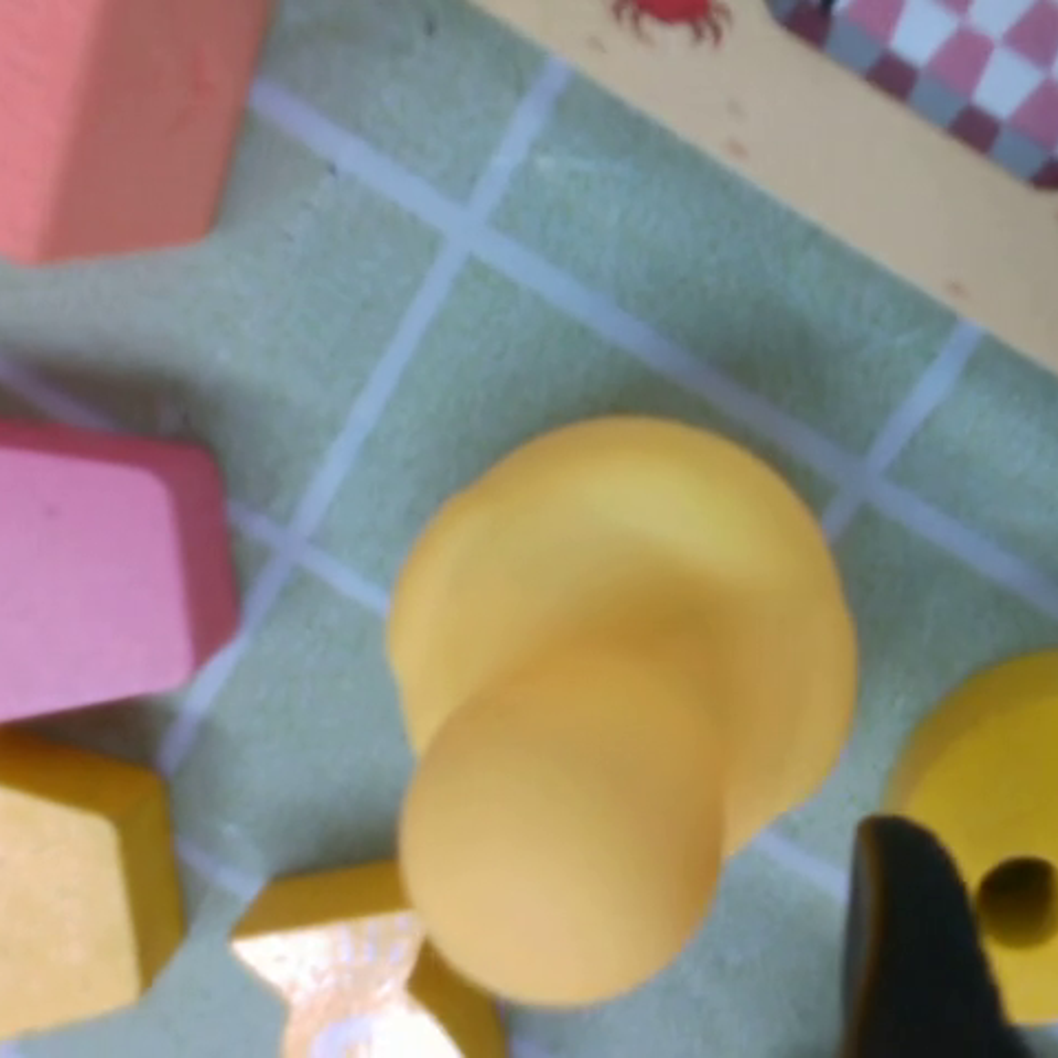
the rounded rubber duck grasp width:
4.7cm
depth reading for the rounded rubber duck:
12.0cm
